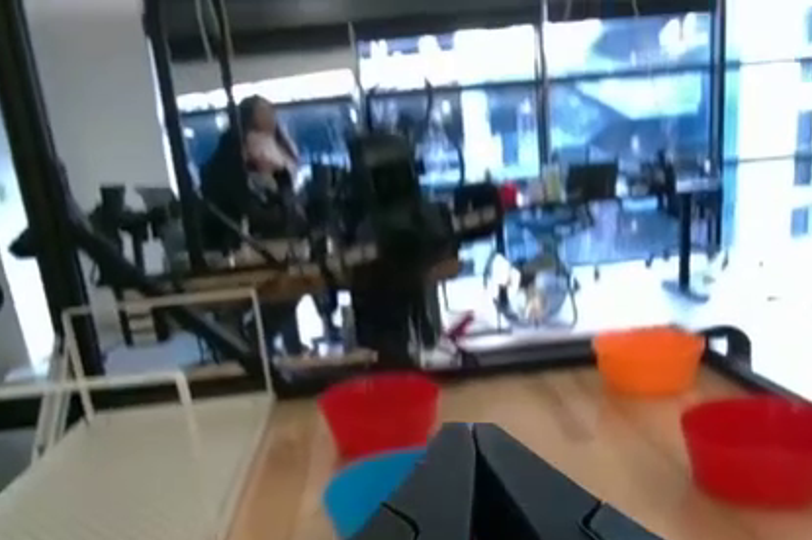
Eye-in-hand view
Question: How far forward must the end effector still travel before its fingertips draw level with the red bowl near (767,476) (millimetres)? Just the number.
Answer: 285

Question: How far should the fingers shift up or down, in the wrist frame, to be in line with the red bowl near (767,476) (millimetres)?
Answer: down by 182

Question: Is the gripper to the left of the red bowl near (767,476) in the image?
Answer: Yes

